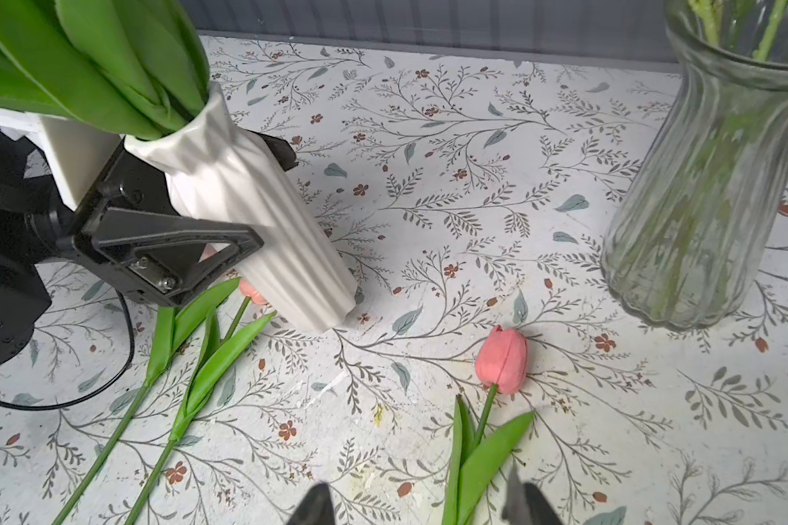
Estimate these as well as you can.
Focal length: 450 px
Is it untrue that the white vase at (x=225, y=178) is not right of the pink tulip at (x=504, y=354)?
No.
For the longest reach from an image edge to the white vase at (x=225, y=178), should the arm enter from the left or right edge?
Right.
